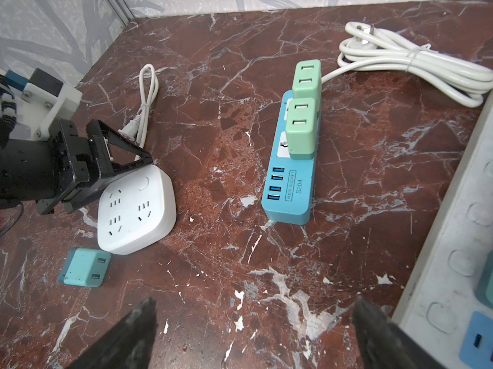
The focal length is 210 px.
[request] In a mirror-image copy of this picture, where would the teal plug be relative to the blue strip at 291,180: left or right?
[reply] right
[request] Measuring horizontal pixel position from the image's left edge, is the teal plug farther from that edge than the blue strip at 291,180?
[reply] no
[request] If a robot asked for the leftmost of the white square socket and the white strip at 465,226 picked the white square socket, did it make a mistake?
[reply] no
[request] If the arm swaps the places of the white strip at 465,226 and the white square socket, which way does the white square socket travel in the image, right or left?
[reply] right
